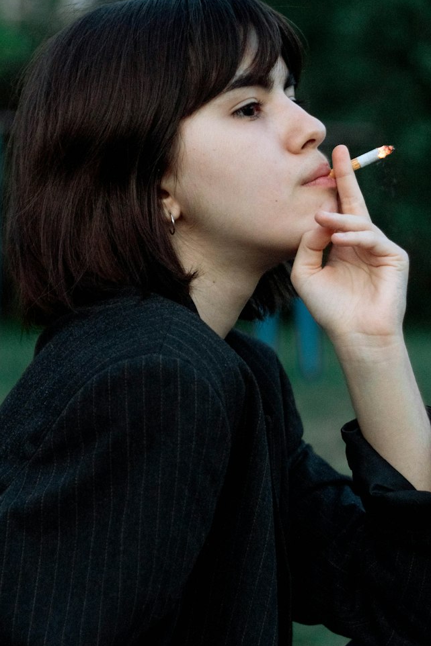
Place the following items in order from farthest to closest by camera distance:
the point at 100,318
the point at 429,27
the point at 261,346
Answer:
the point at 429,27 → the point at 261,346 → the point at 100,318

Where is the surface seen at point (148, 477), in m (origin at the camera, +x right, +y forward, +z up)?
(-0.07, 1.19, -0.16)

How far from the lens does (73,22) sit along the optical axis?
1626mm

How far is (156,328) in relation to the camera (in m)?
1.30

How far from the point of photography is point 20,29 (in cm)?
1865

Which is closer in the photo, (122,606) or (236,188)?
(122,606)

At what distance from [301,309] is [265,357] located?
25.2 feet

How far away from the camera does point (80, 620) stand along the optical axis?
1.16 m

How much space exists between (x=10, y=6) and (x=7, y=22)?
6.95ft

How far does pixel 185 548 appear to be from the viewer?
3.95ft

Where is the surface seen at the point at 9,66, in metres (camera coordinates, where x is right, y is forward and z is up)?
(-3.08, 17.43, 3.84)

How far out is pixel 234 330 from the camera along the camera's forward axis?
5.77 ft

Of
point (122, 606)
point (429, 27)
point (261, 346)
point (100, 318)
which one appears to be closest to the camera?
point (122, 606)

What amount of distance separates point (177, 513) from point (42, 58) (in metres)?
0.74

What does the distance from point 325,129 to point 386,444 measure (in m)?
0.46

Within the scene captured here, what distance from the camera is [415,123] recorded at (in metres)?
15.4

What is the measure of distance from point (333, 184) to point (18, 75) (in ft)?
2.07

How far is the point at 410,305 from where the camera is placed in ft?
58.6

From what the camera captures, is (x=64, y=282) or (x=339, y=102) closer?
(x=64, y=282)

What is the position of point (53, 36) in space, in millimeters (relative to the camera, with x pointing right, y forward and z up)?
(-231, 1660, 409)

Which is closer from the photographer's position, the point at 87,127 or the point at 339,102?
the point at 87,127

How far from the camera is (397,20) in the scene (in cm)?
1499

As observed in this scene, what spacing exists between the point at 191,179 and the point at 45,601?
633 mm
